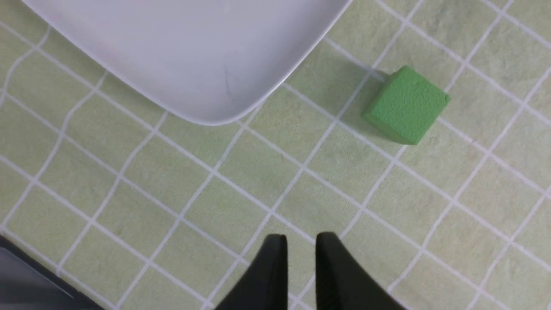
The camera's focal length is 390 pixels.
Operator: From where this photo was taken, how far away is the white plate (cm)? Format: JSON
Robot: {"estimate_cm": 26.2}
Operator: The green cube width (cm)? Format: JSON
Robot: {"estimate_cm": 3.7}
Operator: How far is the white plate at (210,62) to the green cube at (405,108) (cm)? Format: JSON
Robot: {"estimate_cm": 12.9}
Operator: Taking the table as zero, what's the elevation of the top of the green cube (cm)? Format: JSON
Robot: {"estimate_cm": 3.5}
